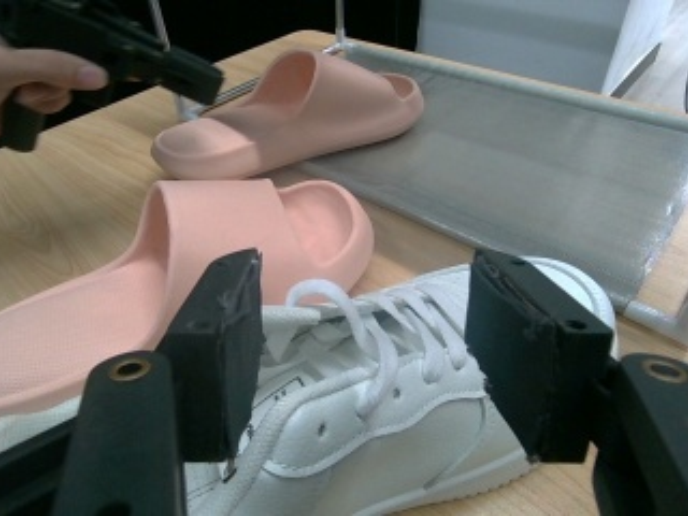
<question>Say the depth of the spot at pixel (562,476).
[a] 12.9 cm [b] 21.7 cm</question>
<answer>b</answer>
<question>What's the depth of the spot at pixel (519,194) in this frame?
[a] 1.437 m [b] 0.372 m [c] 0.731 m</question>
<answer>b</answer>
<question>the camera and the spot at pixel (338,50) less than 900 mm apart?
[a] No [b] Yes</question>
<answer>b</answer>
